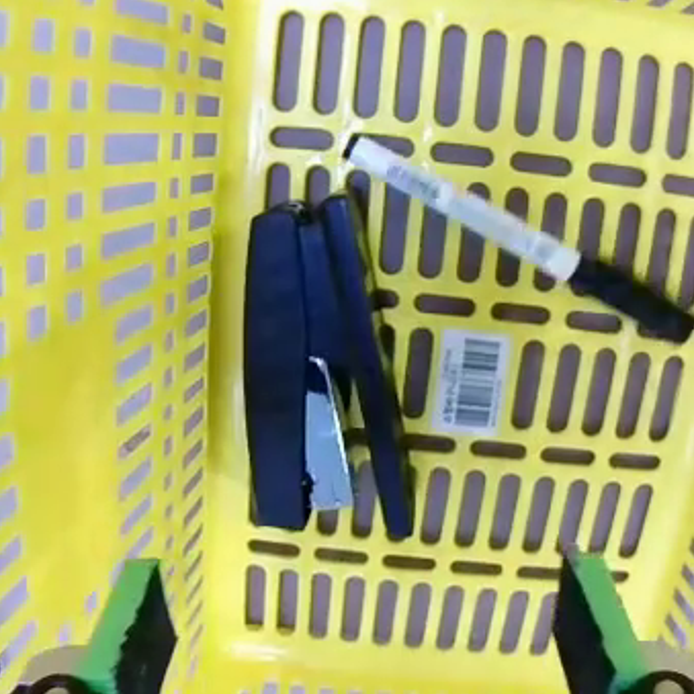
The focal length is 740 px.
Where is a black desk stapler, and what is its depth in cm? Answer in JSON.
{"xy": [310, 318], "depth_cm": 24.1}
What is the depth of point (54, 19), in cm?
13.3
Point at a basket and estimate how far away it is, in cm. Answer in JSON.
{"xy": [56, 62], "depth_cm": 13.7}
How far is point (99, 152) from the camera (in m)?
0.16
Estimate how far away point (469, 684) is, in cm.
30.2
